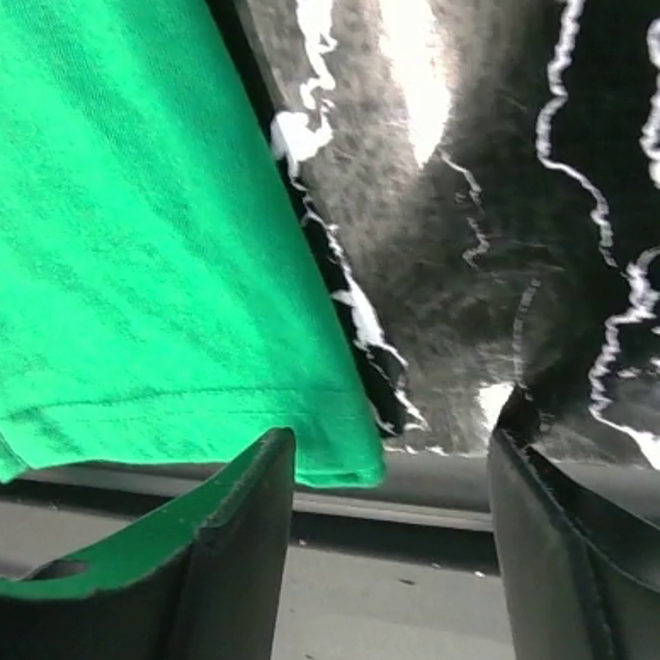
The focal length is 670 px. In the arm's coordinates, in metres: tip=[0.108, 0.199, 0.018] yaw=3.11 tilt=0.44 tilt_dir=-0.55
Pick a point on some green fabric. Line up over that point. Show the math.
Green fabric: pixel (82, 278)
Going straight down, the gripper lands at: (407, 419)
Gap right in the image ~ -0.080 m
Gap up in the image ~ 0.025 m
Image right, in the arm's axes = (cos(yaw), sin(yaw)) = (cos(3.11), sin(3.11)) = (-1.000, 0.032)
Image up, in the arm's axes = (-sin(yaw), cos(yaw)) = (-0.032, -1.000)
Move = gap right * image right + gap up * image up = -0.080 * (-1.000, 0.032) + 0.025 * (-0.032, -1.000) = (0.079, -0.028) m
New position = tip + move = (0.108, 0.199) + (0.079, -0.028) = (0.187, 0.171) m
Distance to move = sqrt(0.079**2 + (-0.028)**2) = 0.084 m
Lined up to begin with (within 0.02 m)? 0.084 >= 0.02, so no
